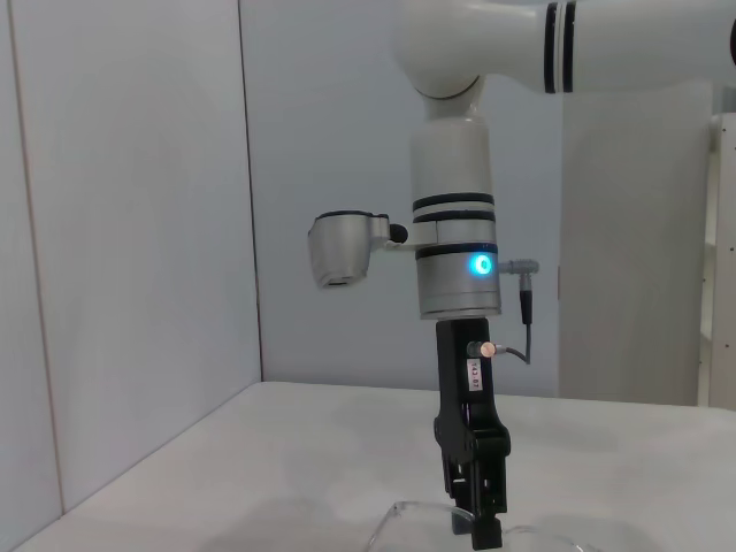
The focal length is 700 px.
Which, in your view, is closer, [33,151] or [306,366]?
[33,151]

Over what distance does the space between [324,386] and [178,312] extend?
9.61 inches

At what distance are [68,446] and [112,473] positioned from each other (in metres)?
0.072

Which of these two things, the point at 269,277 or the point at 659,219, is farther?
the point at 659,219

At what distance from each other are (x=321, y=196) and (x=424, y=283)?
0.487 m

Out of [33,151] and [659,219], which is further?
[659,219]

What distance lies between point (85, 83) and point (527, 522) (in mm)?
526

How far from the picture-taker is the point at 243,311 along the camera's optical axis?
0.913m

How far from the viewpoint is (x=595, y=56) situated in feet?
1.255

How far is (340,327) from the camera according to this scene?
0.933m

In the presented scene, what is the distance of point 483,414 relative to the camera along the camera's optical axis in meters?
0.436

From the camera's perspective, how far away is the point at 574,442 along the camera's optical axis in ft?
2.361

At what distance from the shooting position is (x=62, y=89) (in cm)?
59.0

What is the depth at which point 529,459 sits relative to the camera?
2.236 ft

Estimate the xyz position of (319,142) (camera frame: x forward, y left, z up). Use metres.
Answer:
(0.905, 0.054, 0.178)

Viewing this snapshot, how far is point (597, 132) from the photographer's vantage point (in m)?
1.891

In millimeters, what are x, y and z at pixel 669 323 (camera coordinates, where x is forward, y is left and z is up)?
(1946, -850, -122)

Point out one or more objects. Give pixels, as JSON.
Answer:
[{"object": "clear glasses", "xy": [403, 515]}]
